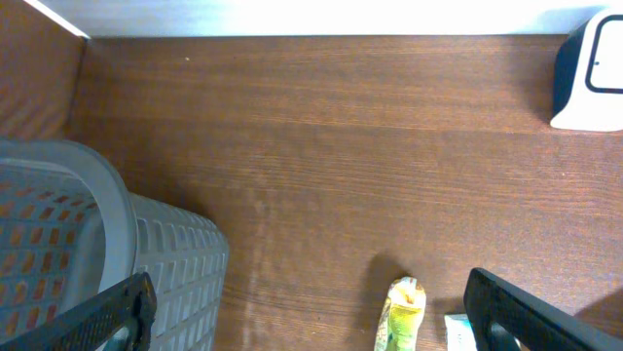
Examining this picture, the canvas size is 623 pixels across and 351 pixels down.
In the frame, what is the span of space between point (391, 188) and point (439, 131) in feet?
0.357

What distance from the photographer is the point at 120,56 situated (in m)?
0.562

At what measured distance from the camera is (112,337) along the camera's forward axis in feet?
0.273

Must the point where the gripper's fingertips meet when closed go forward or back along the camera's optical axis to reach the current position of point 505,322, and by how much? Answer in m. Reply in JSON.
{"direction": "back", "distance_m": 0.020}

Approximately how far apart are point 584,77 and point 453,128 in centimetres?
15.3

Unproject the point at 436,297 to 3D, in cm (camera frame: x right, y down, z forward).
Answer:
(16.4, 16.0, 41.5)

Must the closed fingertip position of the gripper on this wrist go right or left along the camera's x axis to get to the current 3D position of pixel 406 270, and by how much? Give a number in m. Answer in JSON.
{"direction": "right", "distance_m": 0.128}

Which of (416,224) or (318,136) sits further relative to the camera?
(318,136)

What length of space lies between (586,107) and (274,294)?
0.465 m

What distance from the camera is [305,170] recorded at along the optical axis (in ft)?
1.555

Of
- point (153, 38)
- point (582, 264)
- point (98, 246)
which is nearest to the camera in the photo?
point (582, 264)

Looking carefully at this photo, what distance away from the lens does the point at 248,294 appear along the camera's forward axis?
1.483ft

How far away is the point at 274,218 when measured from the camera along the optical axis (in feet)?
1.533

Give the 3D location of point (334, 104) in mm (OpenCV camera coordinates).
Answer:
(33, -110, 486)

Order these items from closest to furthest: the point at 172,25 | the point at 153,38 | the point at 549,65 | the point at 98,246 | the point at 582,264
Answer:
the point at 582,264 → the point at 549,65 → the point at 98,246 → the point at 172,25 → the point at 153,38

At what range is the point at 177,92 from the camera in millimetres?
531

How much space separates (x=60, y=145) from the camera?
212 mm

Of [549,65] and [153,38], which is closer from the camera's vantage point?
[549,65]

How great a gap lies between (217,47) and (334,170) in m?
0.293

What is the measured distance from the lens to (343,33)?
1.653 ft

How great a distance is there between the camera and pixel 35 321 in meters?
0.422

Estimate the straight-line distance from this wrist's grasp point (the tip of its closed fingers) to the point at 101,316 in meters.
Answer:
0.053

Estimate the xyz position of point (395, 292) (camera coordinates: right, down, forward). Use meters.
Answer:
(0.103, 0.143, 0.390)

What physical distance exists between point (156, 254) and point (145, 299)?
181 mm

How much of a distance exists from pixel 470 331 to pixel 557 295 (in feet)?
0.408

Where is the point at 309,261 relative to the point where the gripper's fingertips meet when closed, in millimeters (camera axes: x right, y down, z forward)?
(-4, 87, 353)

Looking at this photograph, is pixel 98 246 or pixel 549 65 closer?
pixel 549 65
